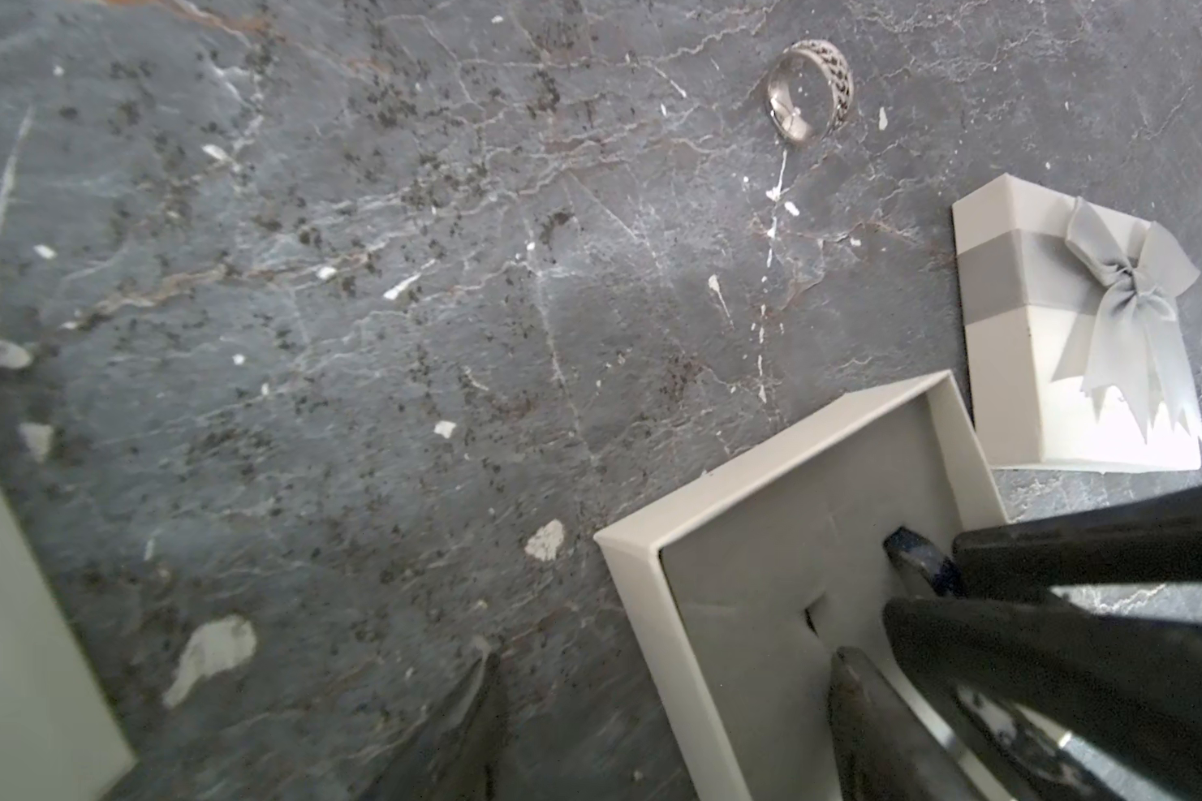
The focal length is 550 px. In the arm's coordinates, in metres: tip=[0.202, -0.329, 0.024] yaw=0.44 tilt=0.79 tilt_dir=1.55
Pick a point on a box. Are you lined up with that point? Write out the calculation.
Box: at (754, 579)
Spot straight below the gripper: (667, 690)
Gap right in the picture ≈ 0.011 m
Gap up in the picture ≈ 0.018 m
Picture right, in the arm's axes = (cos(yaw), sin(yaw)) = (cos(0.44), sin(0.44)) = (0.905, 0.426)
Picture up, in the arm's axes = (-sin(yaw), cos(yaw)) = (-0.426, 0.905)
Move = gap right × picture right + gap up × picture up = 0.011 × (0.905, 0.426) + 0.018 × (-0.426, 0.905) = (0.002, 0.021) m
Target = tip + move = (0.202, -0.329) + (0.002, 0.021) = (0.204, -0.308) m
Length of the move = √(0.002² + 0.021²) = 0.021 m
Lined up (within 0.02 m)? 0.021 ≥ 0.02, so no
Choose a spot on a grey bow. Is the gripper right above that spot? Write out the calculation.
Grey bow: at (1138, 359)
Spot straight below the gripper: (667, 690)
Gap right in the picture ≈ 0.138 m
Gap up in the picture ≈ 0.067 m
Picture right, in the arm's axes = (cos(yaw), sin(yaw)) = (cos(0.44), sin(0.44)) = (0.905, 0.426)
Picture up, in the arm's axes = (-sin(yaw), cos(yaw)) = (-0.426, 0.905)
Move = gap right × picture right + gap up × picture up = 0.138 × (0.905, 0.426) + 0.067 × (-0.426, 0.905) = (0.096, 0.119) m
Target = tip + move = (0.202, -0.329) + (0.096, 0.119) = (0.298, -0.210) m
Length of the move = √(0.096² + 0.119²) = 0.153 m
Lined up (within 0.02 m)? 0.153 ≥ 0.02, so no
